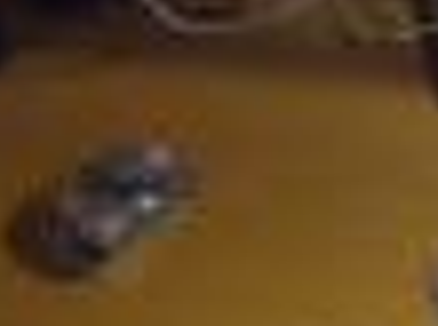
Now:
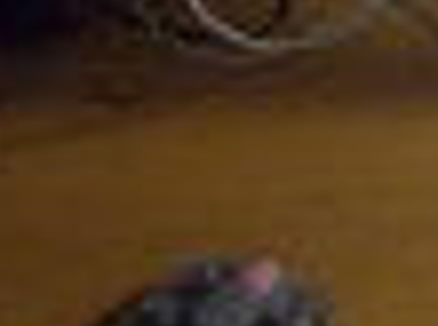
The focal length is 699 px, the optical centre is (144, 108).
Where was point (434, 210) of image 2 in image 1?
[287, 142]
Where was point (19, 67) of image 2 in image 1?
[51, 26]
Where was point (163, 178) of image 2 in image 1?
[125, 103]
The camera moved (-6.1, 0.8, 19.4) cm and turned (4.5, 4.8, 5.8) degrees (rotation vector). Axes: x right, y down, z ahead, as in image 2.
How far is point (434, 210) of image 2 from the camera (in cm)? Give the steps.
Same point in image 1: (287, 142)
Lens distortion: too large to triangulate
Estimated depth ≈ 27.5 cm
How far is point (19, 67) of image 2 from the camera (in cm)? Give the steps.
Same point in image 1: (51, 26)
Lens distortion: small
Without the rotation = (51, 26) rotated by (-4.5, -4.8, -5.8) degrees = (-14, 93)
Disparity in x = -14 − 19 = -33 px
Pixels from centre = -14 − 144 = -158 px
Depth = (focal length × move right − pixels from centre × move ahead) / disparity = (699 × (-6.1) − (-158) × 19.4) / (-33) = (-4263.9 − (-3065.2)) / (-33) = -1198.7 / (-33) = 36.3 cm
